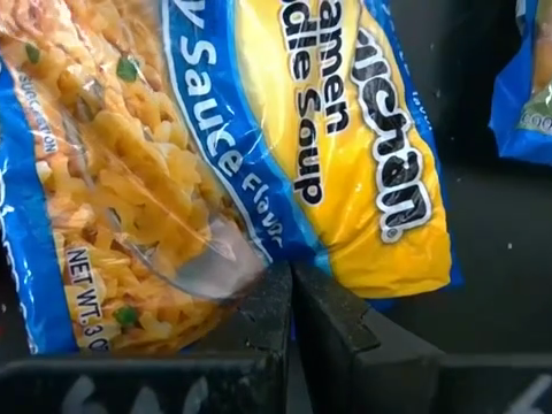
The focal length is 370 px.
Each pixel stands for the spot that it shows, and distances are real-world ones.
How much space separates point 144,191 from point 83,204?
12mm

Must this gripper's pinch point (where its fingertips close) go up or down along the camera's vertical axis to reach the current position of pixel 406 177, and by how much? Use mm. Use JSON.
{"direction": "up", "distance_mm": 27}

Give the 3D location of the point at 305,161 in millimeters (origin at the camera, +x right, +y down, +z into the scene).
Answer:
(7, -11, 88)

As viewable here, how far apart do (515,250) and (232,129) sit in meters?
0.103

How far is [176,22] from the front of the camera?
81 mm

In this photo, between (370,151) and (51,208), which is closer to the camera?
(51,208)

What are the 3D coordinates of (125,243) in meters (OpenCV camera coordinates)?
(-0.031, 0.007, 0.074)

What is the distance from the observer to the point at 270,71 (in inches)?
3.38

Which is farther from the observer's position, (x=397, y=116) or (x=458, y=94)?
(x=458, y=94)

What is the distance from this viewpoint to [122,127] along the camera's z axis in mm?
76

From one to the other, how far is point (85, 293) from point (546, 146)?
12.4 centimetres

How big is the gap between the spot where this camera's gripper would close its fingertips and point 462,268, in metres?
0.057

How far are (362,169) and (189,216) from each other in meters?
0.042

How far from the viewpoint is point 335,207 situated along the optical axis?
3.56 inches

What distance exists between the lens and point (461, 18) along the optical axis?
0.411ft

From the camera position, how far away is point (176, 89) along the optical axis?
3.21 inches

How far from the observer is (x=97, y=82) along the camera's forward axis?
76mm

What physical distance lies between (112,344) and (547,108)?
0.126 metres

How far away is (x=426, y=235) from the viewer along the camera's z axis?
0.311 feet

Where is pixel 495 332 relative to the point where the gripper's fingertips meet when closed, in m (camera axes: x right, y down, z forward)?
(0.066, 0.021, 0.013)

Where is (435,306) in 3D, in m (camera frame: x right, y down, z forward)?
(0.050, 0.032, 0.120)

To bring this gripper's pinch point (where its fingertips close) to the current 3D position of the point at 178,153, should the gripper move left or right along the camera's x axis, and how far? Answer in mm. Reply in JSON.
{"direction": "left", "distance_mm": 26}

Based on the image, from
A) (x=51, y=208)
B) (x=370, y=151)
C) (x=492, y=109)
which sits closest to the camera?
(x=51, y=208)

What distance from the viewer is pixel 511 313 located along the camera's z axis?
12.4 cm

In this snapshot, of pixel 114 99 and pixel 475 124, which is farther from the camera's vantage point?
pixel 475 124

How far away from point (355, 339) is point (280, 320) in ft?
0.046

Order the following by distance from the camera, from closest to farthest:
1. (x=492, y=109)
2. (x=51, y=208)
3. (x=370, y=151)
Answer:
(x=51, y=208) < (x=370, y=151) < (x=492, y=109)
